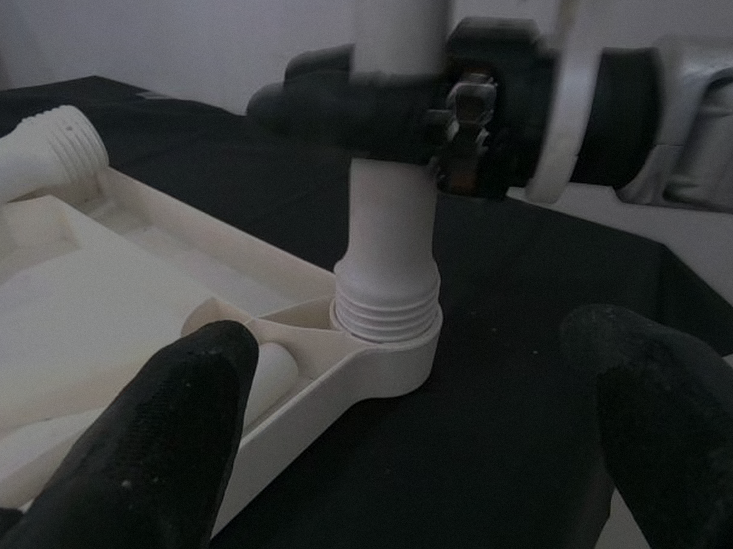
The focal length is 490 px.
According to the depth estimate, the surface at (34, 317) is 302 millimetres from the camera.
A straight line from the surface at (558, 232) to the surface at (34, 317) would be 390 millimetres long.
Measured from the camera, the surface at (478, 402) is 264 millimetres away.
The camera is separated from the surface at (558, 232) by 417 millimetres.
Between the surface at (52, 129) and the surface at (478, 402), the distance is 381 millimetres.
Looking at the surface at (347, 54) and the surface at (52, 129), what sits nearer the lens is the surface at (347, 54).
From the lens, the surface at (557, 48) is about 151 millimetres away.
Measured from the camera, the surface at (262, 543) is 202 millimetres away.
